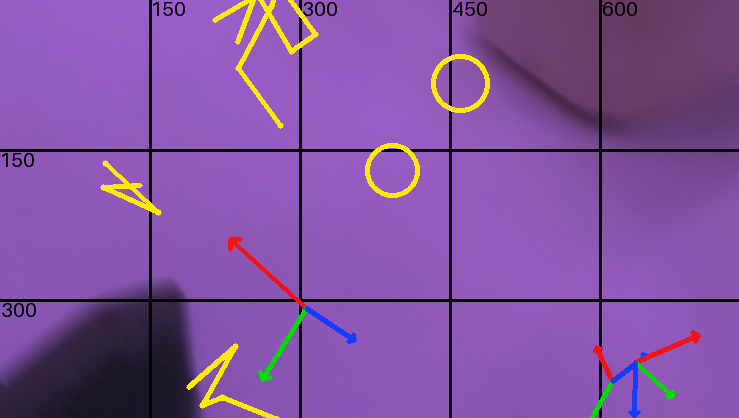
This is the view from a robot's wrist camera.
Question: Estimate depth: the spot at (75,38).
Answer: The depth is 9.6 inches.

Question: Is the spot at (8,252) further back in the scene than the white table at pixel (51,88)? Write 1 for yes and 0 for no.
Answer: 0

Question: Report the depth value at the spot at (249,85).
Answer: It's 9.2 inches away.

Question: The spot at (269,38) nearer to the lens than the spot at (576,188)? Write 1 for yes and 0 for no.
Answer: 0

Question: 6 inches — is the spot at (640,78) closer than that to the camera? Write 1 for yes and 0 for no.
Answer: 0

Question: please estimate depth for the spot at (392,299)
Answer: The camera is 7.0 inches from the spot at (392,299).

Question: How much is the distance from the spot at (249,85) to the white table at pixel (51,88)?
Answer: roughly 2.2 inches

